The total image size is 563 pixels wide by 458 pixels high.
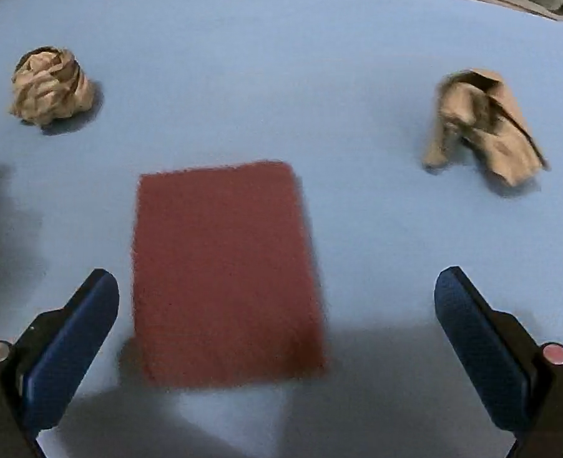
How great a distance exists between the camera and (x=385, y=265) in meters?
0.142

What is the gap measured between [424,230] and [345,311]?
4.8 centimetres

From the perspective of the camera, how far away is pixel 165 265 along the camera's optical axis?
0.430 feet

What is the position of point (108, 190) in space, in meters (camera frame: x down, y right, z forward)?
(-0.015, -0.076, 0.157)

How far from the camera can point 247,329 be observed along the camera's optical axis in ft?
0.397

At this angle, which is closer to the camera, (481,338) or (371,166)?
(481,338)

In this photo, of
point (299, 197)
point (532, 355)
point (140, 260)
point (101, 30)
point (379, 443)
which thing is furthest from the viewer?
point (101, 30)

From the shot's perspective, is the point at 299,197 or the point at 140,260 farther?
the point at 299,197

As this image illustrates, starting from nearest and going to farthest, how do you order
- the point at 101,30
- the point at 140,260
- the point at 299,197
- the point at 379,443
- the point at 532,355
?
the point at 532,355 < the point at 379,443 < the point at 140,260 < the point at 299,197 < the point at 101,30

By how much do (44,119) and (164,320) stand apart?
0.128 m

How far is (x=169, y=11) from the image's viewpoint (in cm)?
23.8

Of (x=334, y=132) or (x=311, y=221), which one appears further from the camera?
(x=334, y=132)

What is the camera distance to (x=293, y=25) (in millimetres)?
226

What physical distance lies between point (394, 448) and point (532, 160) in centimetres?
12.8

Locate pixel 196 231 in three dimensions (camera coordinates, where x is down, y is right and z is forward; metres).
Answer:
(0.001, -0.031, 0.138)

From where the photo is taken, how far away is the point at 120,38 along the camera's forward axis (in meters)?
0.221

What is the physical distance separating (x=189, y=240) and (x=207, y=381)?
0.166 feet

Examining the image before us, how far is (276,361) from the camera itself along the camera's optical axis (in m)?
0.117

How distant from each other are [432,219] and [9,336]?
0.177m

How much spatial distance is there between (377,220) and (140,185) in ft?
0.317

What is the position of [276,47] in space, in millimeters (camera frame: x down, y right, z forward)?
(-108, -2, 213)

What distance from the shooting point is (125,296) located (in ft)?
0.434

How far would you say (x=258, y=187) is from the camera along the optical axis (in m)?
0.148
